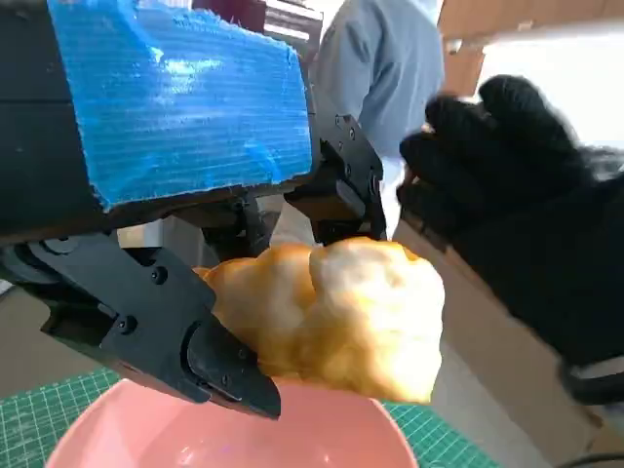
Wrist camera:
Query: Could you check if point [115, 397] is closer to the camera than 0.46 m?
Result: yes
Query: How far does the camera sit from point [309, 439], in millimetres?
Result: around 287 mm
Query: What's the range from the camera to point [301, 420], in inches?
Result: around 11.5 in
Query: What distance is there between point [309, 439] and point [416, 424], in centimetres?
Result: around 14.2 cm
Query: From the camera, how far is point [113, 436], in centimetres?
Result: around 21.8 cm
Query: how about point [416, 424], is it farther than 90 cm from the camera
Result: no
